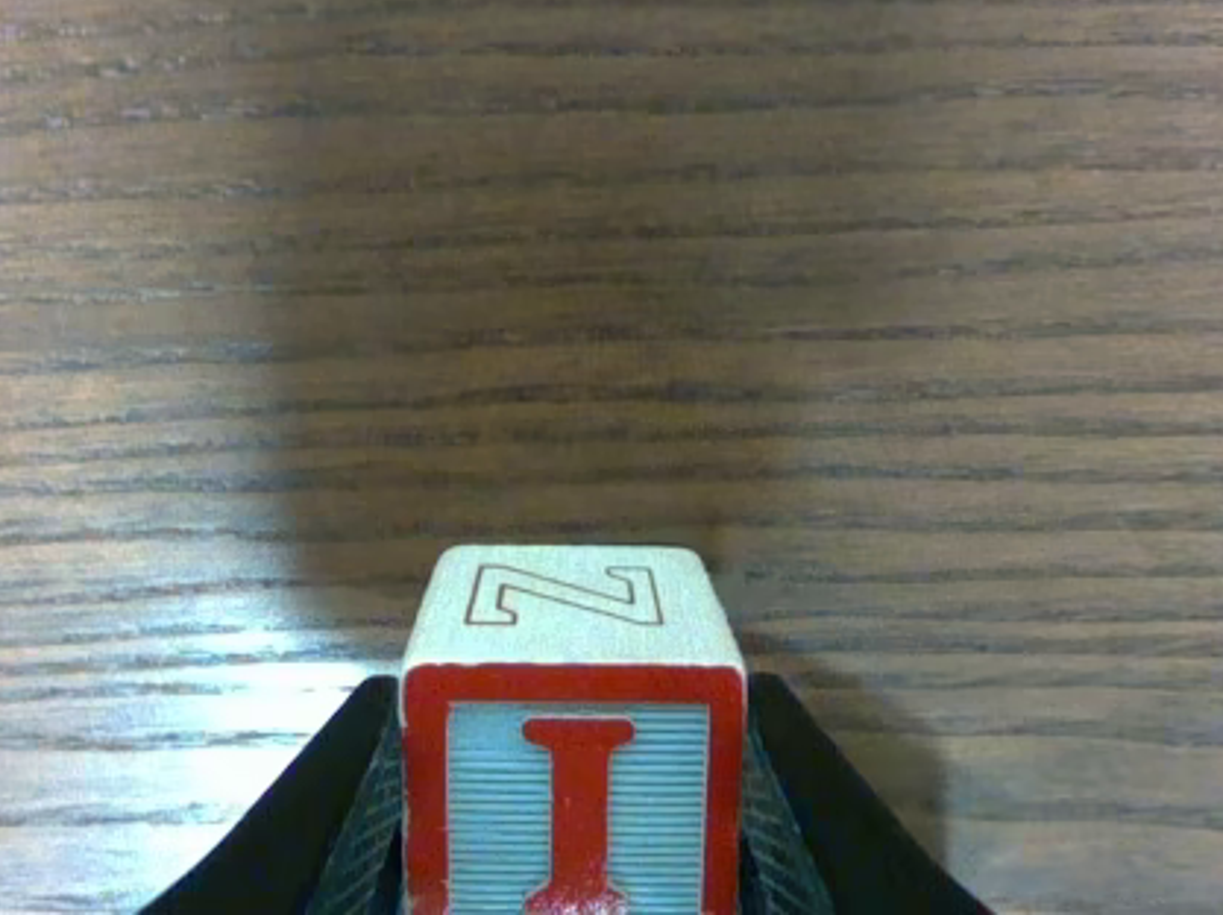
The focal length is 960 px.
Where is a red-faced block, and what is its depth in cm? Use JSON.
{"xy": [570, 711], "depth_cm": 8.1}
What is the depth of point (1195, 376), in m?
0.11
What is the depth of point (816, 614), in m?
0.12
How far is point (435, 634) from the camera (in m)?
0.09
